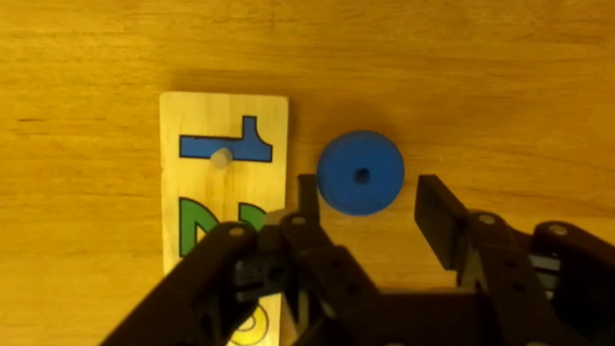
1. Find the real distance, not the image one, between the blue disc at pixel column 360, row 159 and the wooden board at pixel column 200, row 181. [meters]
They're about 0.070 meters apart.
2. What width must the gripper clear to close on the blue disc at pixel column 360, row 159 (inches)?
1.4 inches or so.
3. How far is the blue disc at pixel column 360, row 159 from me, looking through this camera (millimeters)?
I'd estimate 167 millimeters.
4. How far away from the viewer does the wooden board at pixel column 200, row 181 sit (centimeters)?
Roughly 17.7 centimeters.
